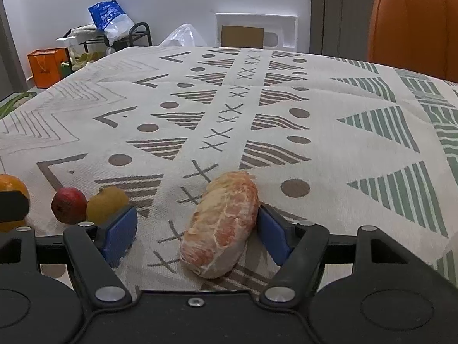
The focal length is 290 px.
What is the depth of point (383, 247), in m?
0.072
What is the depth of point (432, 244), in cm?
12.1
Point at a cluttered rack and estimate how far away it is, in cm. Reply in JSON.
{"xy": [106, 34], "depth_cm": 165.0}
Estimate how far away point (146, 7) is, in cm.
168.8
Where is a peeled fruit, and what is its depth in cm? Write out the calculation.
Location: (221, 222)
Opposite edges: (195, 210), (249, 237)
Apparent size = √((249 - 195)² + (237 - 210)²) = 60 px
True size ≈ 2.9 cm
Distance from the camera = focal length × true size / apparent size = 290 × 2.9 / 60 = 14.0 cm
